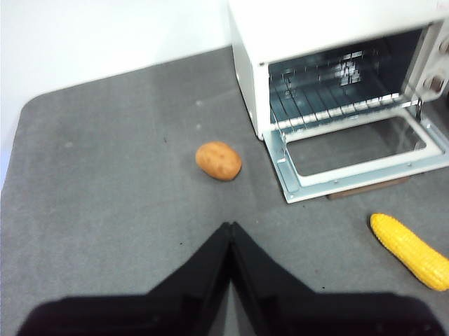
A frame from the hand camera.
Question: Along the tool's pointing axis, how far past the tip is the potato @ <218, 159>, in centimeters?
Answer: Around 42.6 centimeters forward.

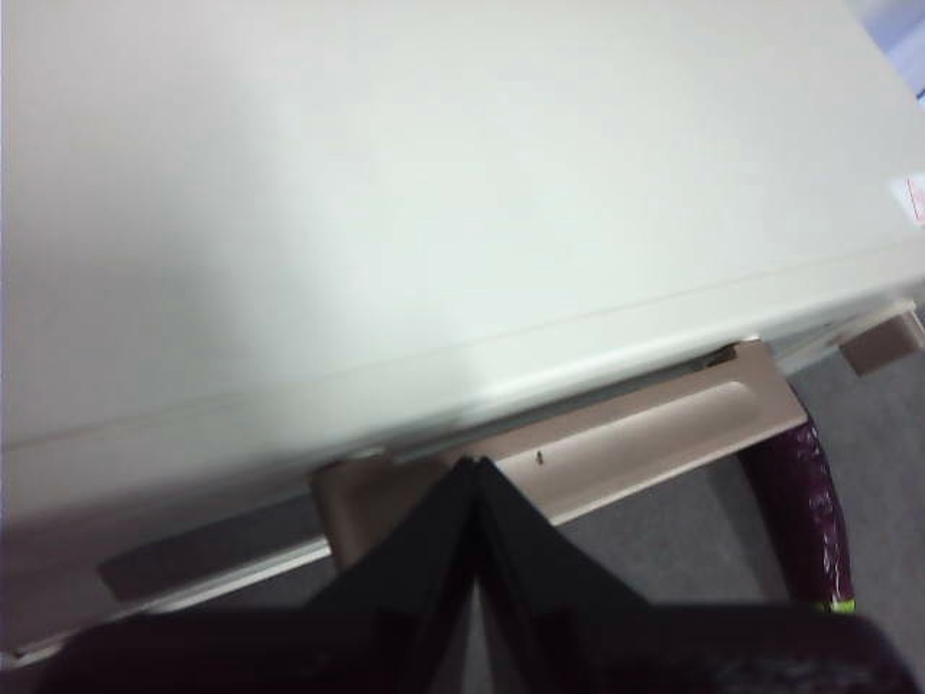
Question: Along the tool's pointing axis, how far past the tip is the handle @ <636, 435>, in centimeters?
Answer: Around 3.3 centimeters forward.

